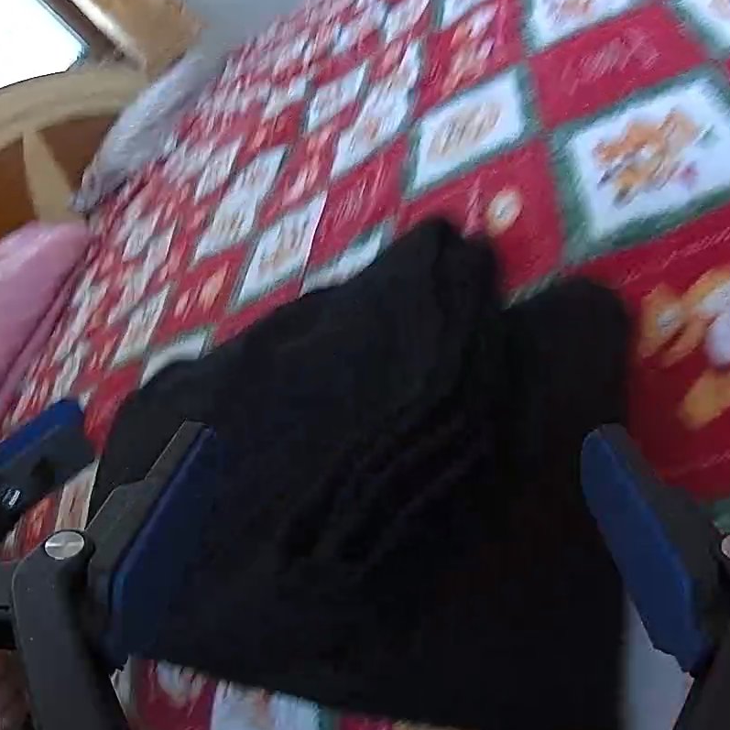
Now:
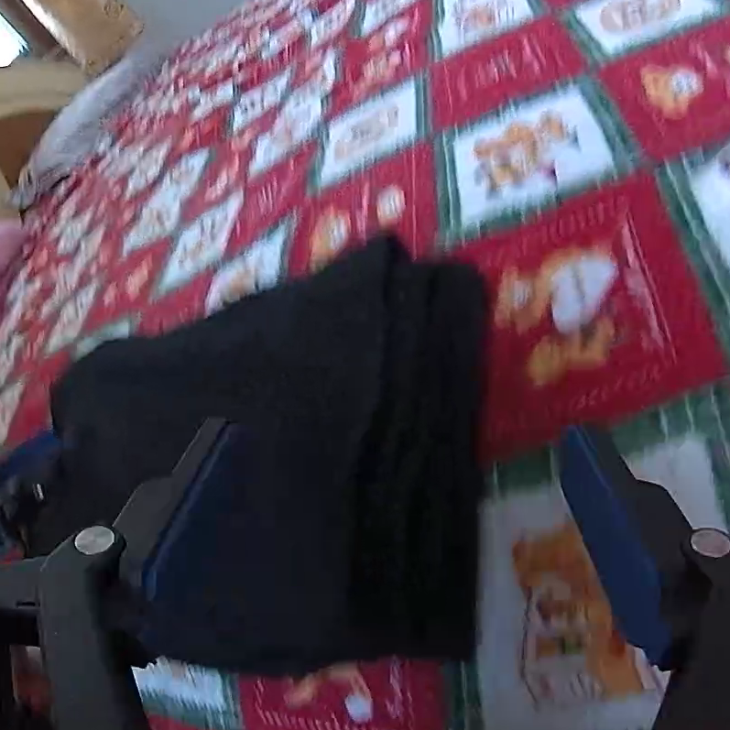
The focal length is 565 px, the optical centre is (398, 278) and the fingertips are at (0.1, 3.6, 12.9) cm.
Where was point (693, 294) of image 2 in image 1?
out of view
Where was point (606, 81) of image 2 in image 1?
out of view
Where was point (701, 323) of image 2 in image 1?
out of view
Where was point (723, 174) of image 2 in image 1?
out of view
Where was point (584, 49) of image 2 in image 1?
[700, 39]
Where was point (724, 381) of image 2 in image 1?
out of view
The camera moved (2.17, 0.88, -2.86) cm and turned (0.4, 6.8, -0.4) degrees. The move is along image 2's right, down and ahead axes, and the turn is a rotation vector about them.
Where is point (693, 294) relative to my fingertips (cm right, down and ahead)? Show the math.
In image 1: out of view, so can't triangulate
Depth ≈ 15.4 cm
Right of the camera ≈ 8.9 cm
Down from the camera ≈ 0.5 cm
Offset = (right, down, depth) - fingertips = (8.9, 0.5, 15.4) - (0.1, 3.6, 12.9) = (8.8, -3.1, 2.5) cm
Would closing now pinch that exact spot? no
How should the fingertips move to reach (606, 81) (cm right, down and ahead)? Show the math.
In image 1: out of view, so can't triangulate
Depth ≈ 25.4 cm
Right of the camera ≈ 10.3 cm
Down from the camera ≈ -9.8 cm
Offset = (right, down, depth) - fingertips = (10.3, -9.8, 25.4) - (0.1, 3.6, 12.9) = (10.2, -13.4, 12.5) cm
Would closing now pinch that exact spot? no
